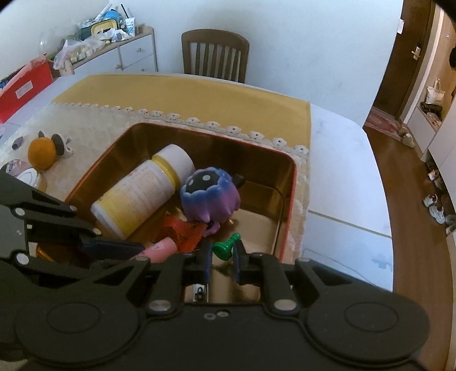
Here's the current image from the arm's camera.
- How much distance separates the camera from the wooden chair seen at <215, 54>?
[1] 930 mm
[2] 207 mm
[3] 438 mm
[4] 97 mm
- 1
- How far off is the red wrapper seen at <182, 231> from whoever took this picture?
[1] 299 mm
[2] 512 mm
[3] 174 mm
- 3
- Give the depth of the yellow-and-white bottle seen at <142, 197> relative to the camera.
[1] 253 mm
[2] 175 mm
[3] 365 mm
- 2
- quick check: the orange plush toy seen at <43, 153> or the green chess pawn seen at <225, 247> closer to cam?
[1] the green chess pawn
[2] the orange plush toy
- 1
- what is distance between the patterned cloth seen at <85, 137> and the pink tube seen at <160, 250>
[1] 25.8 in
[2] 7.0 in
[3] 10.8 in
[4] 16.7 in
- 3
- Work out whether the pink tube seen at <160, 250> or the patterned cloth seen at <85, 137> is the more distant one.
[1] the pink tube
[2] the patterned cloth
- 2
